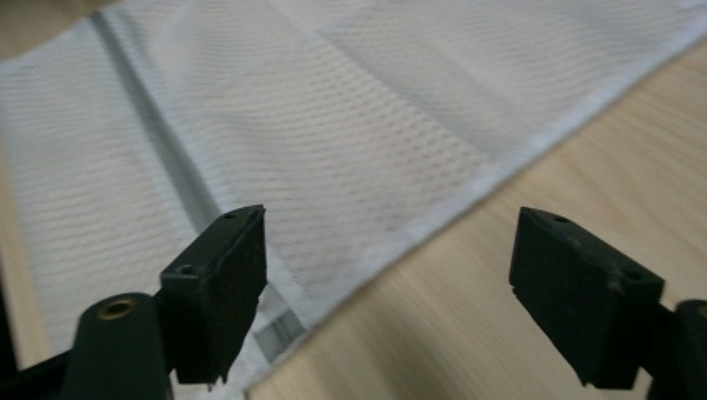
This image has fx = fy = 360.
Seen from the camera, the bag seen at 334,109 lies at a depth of 8.0 inches.
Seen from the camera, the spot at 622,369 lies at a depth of 2.6 inches.
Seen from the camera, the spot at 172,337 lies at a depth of 2.6 inches.
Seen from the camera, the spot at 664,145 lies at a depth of 6.7 inches.
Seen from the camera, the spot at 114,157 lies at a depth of 7.9 inches.
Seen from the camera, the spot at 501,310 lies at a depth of 5.6 inches.
